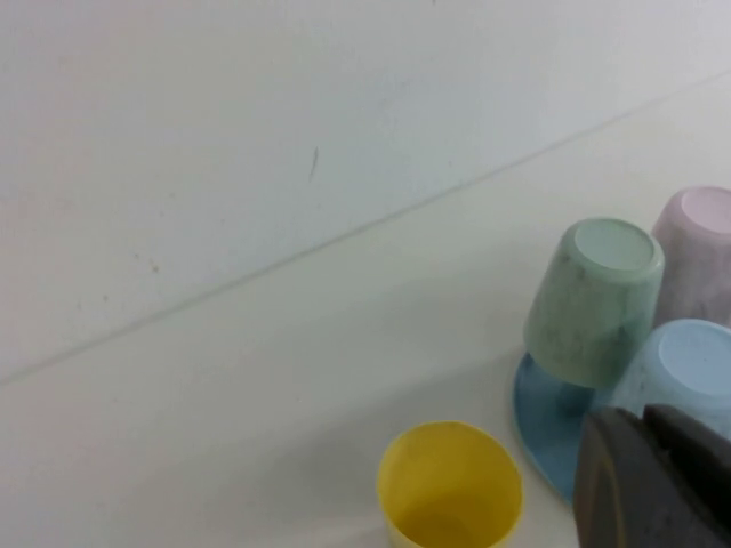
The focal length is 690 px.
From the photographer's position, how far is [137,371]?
56.0 centimetres

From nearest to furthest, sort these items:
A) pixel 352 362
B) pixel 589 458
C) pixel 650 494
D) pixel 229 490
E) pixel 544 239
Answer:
pixel 650 494 < pixel 589 458 < pixel 229 490 < pixel 352 362 < pixel 544 239

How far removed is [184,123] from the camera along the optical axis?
486 mm

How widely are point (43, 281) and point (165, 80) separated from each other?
0.179 metres

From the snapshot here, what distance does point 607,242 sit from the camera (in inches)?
16.08

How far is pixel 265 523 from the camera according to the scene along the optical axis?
463 millimetres

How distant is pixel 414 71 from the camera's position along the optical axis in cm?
56.7

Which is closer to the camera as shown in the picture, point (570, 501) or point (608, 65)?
point (570, 501)

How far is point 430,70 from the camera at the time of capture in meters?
0.575

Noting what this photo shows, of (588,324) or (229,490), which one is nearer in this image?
(588,324)

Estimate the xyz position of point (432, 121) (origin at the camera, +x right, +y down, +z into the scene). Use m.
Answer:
(0.063, -0.145, 0.616)

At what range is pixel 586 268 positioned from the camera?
1.309 feet

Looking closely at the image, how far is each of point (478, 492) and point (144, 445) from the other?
24.7 cm

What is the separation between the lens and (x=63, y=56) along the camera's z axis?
410 millimetres

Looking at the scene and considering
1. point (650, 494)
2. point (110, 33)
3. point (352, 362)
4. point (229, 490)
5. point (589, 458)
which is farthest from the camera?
point (352, 362)

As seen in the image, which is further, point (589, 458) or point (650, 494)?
point (589, 458)

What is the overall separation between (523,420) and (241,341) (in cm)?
23.7

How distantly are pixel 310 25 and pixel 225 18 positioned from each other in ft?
0.218

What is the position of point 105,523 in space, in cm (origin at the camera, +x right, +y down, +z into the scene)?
(-17.2, 16.2, 46.8)

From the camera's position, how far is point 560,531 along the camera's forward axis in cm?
44.8

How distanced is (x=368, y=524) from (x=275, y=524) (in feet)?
0.203

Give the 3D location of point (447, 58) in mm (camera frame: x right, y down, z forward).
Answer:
(71, -187, 576)

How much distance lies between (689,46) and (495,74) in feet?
0.848
